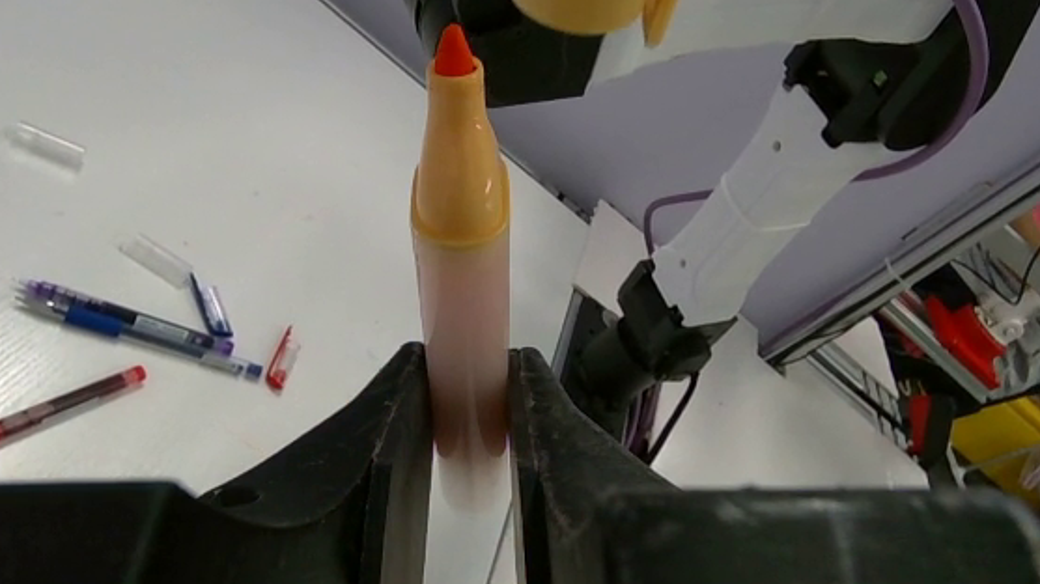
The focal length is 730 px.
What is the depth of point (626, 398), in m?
0.642
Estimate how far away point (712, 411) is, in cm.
76.7
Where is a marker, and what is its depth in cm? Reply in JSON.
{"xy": [460, 185], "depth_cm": 9.8}
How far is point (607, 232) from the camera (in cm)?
85.6
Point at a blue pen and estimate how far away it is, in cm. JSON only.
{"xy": [70, 314], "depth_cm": 39.9}
